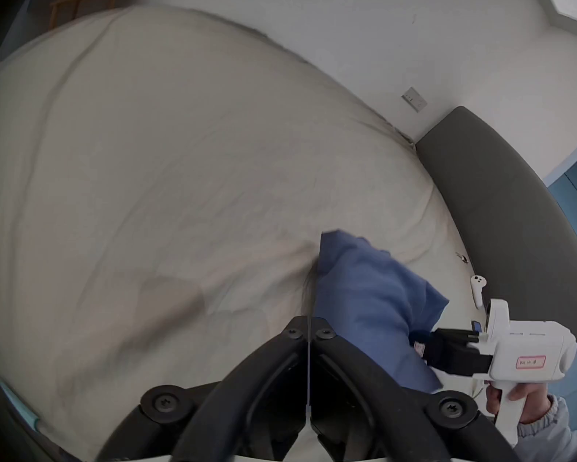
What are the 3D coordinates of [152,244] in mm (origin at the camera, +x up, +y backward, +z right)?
(-11, -153, -115)

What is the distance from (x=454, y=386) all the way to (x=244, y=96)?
72.0 cm

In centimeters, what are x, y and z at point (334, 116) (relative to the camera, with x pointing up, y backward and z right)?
(35.1, -56.1, 13.2)

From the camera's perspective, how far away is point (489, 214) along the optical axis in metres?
0.63

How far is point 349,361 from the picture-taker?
0.07 meters

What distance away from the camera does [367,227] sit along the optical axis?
1.088 ft

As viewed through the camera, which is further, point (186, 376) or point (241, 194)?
point (241, 194)

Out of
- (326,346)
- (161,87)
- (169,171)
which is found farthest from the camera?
(161,87)

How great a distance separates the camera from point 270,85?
451 mm

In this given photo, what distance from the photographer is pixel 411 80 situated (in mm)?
919

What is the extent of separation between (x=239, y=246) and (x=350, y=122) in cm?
63.2

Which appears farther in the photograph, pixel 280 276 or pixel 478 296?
pixel 478 296

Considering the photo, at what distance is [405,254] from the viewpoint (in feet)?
1.18

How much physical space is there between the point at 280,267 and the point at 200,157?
0.16 m

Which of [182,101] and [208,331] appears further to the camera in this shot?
[182,101]

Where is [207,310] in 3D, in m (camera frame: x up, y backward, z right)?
(-0.063, -0.152, -0.066)

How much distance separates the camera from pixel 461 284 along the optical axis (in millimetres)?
482

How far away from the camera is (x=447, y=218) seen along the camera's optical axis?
29.41 inches

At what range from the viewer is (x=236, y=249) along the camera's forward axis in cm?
19.3

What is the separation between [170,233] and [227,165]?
114 millimetres

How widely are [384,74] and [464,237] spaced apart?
41.45 inches

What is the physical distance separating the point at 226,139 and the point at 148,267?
196 mm

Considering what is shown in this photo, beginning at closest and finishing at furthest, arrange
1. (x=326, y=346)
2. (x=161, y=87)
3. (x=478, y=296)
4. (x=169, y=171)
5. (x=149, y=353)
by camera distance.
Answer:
(x=326, y=346), (x=149, y=353), (x=169, y=171), (x=161, y=87), (x=478, y=296)
